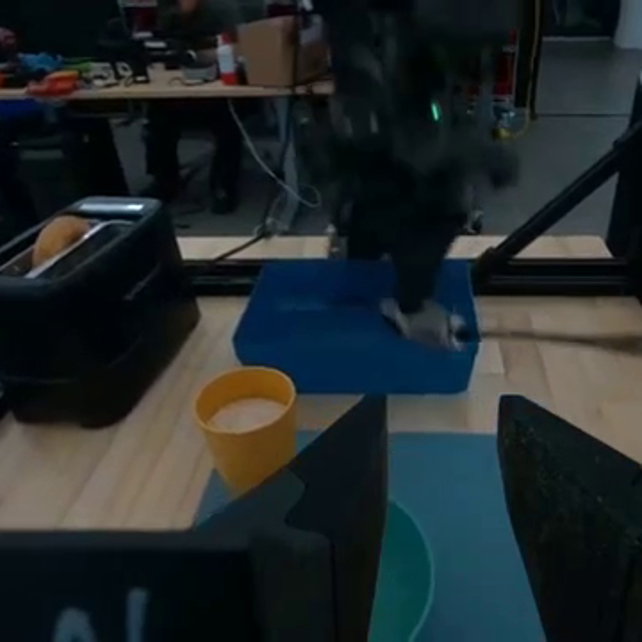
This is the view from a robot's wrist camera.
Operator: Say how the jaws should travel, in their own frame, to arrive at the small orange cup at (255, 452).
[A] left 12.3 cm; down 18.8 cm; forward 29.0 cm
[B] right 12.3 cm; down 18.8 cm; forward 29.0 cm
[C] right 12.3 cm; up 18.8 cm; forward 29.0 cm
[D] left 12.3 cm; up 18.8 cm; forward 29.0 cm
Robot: A
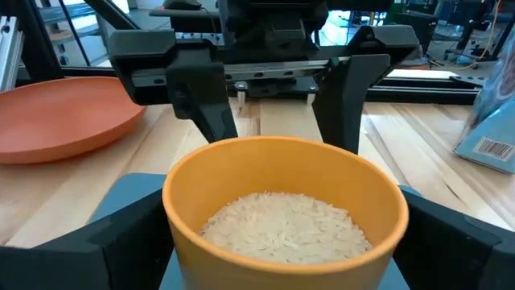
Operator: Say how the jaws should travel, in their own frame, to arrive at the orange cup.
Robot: Left 1.7 cm; up 0.7 cm; forward 0.8 cm
